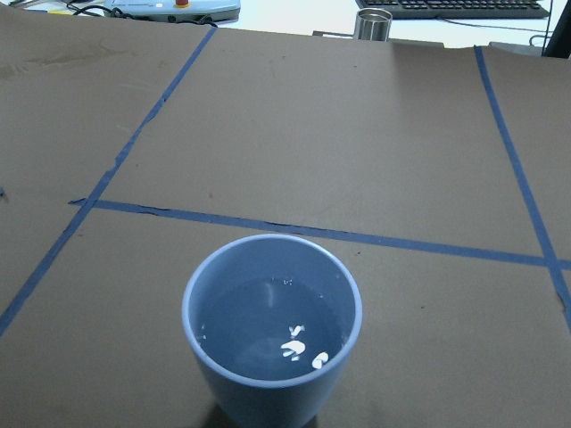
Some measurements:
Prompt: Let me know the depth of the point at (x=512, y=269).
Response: 13.0 inches

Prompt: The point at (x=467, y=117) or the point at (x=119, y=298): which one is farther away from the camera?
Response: The point at (x=467, y=117)

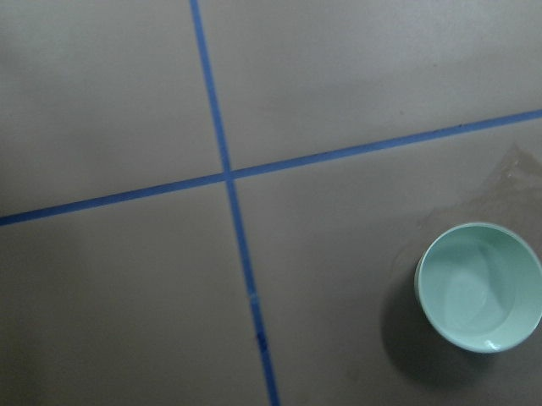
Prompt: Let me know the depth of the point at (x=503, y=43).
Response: 17.9 inches

